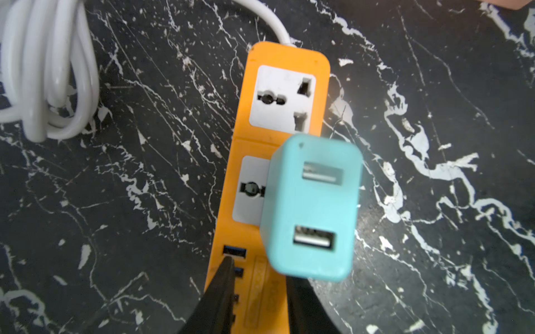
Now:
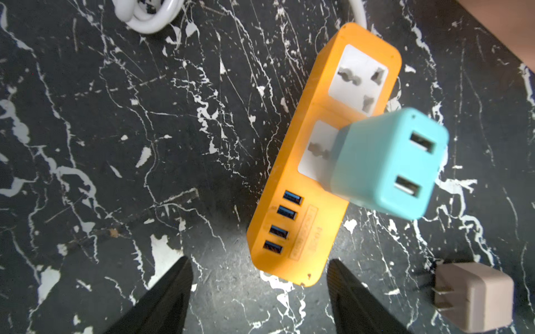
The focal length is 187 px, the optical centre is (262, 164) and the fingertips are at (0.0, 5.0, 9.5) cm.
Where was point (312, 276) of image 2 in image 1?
out of view
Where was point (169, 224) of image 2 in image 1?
[125, 320]
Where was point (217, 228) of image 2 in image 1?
[177, 309]
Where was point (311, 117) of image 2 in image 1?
[236, 155]
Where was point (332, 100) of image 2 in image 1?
[256, 129]
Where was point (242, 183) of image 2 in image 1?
[191, 250]
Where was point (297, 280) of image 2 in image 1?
out of view
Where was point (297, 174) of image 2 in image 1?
[233, 224]
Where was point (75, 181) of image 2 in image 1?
[23, 303]
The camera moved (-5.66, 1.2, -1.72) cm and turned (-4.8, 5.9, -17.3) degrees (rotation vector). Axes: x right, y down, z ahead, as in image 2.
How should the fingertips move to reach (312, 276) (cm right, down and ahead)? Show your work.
In image 1: out of view, so can't triangulate
Depth ≈ 11.7 cm
Right of the camera ≈ 3.2 cm
Down from the camera ≈ 6.6 cm
From the fingertips = (right, down, depth) - fingertips = (3.2, 6.6, 11.7) - (0.0, 5.0, 9.5) = (3.2, 1.6, 2.2) cm
Between the fingers? no
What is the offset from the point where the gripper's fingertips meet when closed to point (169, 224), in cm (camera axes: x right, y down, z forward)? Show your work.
In image 1: (125, 320)
Lens distortion: small
With the camera's turn undone = (125, 320) rotated by (4.8, -5.9, 17.3) degrees = (61, 257)
Disparity in x = 61 - 169 = -108 px
Pixels from centre = 61 - 262 = -201 px
Depth = (focal length * move right - pixels from centre * move ahead) / disparity = (187 * (-5.66) - (-201) * (-1.72)) / (-108) = (-1058.42 - 345.72) / (-108) = -1404.14 / (-108) = 13.0 cm
Right of the camera ≈ -6.5 cm
Down from the camera ≈ 4.0 cm
From the fingertips = (right, down, depth) - fingertips = (-6.5, 4.0, 13.0) - (0.0, 5.0, 9.5) = (-6.5, -1.0, 3.5) cm
Between the fingers? no
